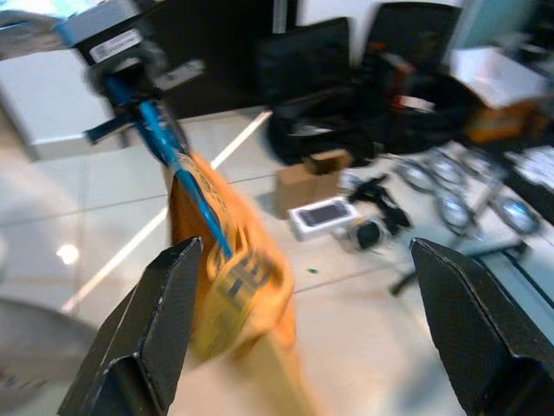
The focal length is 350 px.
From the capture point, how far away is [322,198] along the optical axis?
126.3 centimetres

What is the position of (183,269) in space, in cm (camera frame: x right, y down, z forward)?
(-2.5, 1.7, 9.2)

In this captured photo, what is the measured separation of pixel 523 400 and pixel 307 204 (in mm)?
1186

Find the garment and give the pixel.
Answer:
(238,285)

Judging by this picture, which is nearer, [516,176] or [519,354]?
[519,354]

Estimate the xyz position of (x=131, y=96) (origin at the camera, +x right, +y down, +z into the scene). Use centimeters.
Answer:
(-12.7, -9.3, 30.2)

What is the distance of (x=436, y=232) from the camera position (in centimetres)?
123.6

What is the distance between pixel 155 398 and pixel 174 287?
0.02 m

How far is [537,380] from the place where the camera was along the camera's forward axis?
67 mm

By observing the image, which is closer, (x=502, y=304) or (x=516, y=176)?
(x=502, y=304)

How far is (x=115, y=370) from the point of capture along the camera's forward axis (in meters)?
0.06

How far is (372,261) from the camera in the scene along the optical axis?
116.2cm

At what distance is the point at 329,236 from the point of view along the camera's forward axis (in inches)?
48.18

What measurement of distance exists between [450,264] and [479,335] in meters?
0.02

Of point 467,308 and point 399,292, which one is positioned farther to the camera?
point 399,292

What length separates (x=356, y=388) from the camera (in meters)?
0.93

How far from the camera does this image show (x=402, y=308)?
105.8 cm

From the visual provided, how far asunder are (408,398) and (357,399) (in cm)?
13.4
